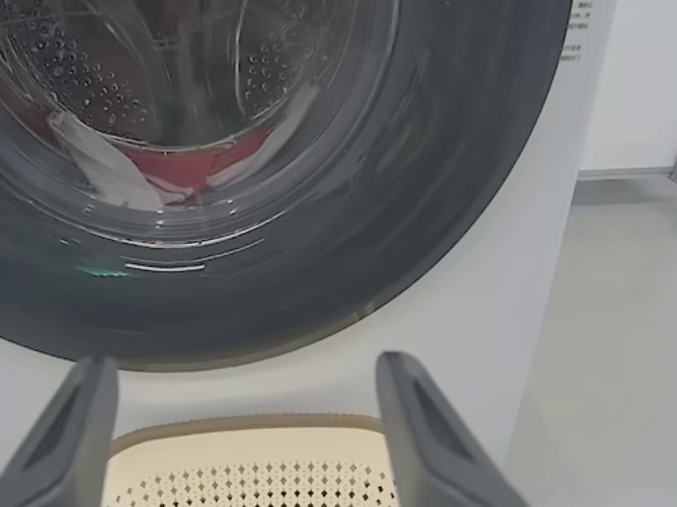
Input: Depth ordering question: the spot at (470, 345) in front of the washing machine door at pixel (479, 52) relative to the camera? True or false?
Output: false
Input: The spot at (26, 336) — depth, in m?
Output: Around 0.397 m.
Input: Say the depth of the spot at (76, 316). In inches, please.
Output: 15.6 in or so.
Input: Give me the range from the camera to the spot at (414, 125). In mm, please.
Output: Its depth is about 394 mm.
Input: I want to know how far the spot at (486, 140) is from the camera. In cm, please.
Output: 38.7 cm or so.
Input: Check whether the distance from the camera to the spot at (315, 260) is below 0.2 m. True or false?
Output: false
